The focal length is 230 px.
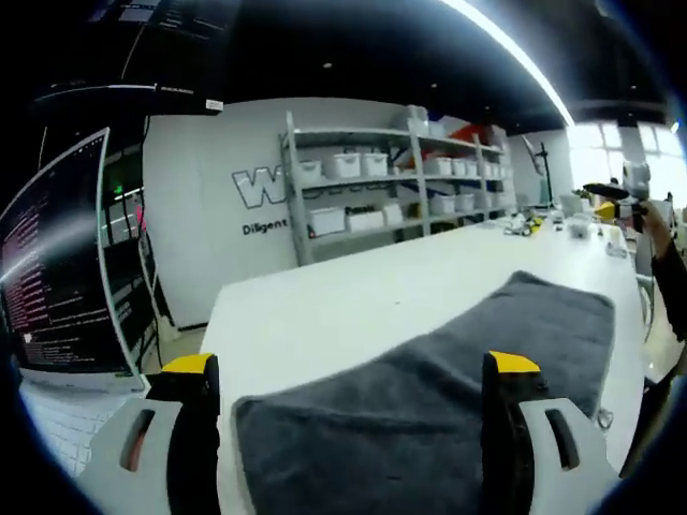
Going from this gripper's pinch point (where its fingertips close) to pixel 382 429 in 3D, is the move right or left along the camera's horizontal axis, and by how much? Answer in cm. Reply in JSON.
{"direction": "right", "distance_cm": 4.3}

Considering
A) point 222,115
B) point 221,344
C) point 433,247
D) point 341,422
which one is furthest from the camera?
point 222,115

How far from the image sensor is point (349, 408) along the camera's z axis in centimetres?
24.8

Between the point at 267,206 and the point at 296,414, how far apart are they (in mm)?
2903

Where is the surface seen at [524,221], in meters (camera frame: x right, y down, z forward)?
(1.123, -0.222, 1.115)

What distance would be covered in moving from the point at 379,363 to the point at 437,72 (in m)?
4.02

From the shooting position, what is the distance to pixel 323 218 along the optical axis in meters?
2.59

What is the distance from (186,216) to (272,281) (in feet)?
7.79

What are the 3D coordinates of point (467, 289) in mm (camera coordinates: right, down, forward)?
(317, 86, 540)

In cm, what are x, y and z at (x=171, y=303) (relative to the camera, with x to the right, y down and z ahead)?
(-238.5, 63.0, 235.4)

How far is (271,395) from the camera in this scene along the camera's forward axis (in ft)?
0.92

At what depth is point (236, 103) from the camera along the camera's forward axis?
7.761 ft

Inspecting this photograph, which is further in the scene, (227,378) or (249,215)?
(249,215)

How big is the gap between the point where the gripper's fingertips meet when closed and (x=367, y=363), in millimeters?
249

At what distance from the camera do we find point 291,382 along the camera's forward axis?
311 millimetres

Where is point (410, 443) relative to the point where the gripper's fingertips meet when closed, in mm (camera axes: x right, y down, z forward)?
(71, 153, 54)

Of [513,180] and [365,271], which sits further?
[513,180]

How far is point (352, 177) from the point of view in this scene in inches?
95.99

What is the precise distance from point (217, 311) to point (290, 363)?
1.377ft

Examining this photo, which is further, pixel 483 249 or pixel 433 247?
pixel 433 247

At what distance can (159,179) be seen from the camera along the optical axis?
2.10 metres

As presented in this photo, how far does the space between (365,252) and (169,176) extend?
9.260 feet

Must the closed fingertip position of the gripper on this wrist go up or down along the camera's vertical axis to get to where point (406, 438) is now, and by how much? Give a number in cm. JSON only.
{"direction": "down", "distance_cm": 15.2}

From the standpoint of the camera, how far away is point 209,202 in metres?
2.48

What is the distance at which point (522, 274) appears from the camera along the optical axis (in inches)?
19.68

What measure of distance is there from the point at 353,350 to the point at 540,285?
51.2cm

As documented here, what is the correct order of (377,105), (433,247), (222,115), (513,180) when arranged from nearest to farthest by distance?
(433,247) < (222,115) < (377,105) < (513,180)
